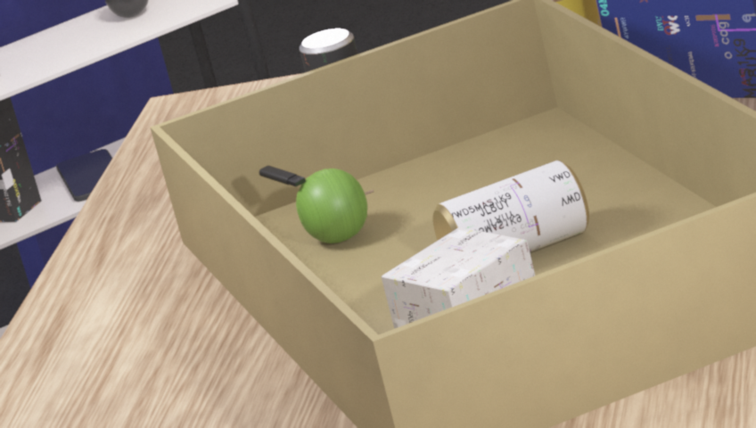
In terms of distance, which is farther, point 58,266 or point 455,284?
point 58,266

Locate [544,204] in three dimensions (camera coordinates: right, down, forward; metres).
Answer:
(0.142, -0.008, 2.333)

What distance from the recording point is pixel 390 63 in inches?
101.97

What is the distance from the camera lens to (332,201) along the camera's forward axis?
244.4 centimetres

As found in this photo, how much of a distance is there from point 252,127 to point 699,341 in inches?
24.29

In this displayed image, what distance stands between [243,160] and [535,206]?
354mm

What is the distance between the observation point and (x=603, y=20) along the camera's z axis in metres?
2.621

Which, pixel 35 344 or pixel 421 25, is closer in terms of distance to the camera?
pixel 35 344

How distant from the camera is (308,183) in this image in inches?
96.89

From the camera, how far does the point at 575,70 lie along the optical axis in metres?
2.582

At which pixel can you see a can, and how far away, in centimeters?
[521,208], 232.8 centimeters

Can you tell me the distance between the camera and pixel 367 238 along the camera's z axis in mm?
2477

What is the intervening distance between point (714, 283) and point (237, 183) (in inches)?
24.74

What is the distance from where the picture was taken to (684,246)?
2.065 m

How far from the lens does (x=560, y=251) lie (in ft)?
7.725

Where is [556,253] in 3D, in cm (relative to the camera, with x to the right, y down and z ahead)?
(15.4, 3.4, 235.1)

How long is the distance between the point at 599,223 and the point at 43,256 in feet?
6.538

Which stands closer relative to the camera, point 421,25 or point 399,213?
point 399,213
